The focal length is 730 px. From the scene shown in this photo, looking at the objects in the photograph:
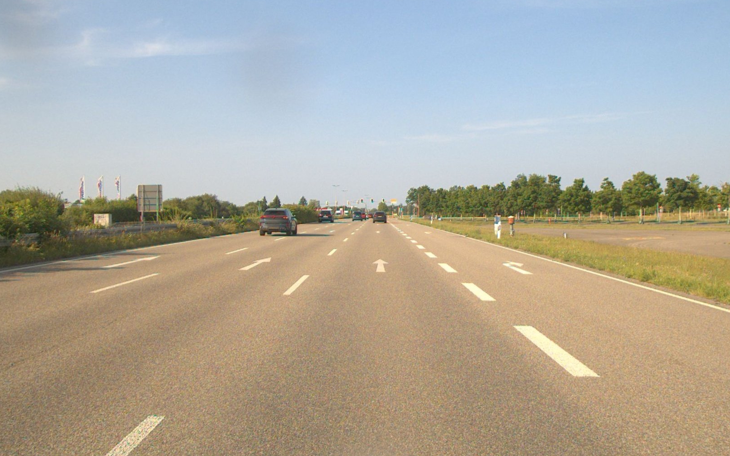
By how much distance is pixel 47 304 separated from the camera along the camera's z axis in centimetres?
1182

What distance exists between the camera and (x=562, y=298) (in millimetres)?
12840

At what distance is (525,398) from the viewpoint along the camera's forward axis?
601 cm

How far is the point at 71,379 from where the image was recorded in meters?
6.65

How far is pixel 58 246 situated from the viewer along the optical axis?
22605 mm

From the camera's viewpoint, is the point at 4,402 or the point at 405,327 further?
the point at 405,327

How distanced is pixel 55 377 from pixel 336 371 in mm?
2565

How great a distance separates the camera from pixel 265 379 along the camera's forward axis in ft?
22.1

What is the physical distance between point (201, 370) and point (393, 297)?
6269 mm

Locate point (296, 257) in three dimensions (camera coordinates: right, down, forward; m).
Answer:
(-2.21, 0.91, 23.80)

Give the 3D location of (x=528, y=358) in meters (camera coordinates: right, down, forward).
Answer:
(1.73, 1.32, 7.72)

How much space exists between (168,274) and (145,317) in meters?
6.95

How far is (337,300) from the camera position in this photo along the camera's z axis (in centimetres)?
1254

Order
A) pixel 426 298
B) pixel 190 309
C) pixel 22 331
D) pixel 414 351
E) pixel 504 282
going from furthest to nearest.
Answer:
pixel 504 282, pixel 426 298, pixel 190 309, pixel 22 331, pixel 414 351

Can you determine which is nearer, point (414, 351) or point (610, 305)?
point (414, 351)

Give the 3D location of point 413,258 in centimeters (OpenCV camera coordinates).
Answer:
(158, 94, 2359)

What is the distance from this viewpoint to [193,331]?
937 cm

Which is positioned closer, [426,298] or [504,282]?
[426,298]

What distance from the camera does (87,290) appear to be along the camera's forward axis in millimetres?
13755

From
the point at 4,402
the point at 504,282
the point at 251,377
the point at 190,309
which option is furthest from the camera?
the point at 504,282

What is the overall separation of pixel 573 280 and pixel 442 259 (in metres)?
7.39

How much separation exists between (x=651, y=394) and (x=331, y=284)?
9515mm

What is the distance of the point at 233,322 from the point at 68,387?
12.4 ft
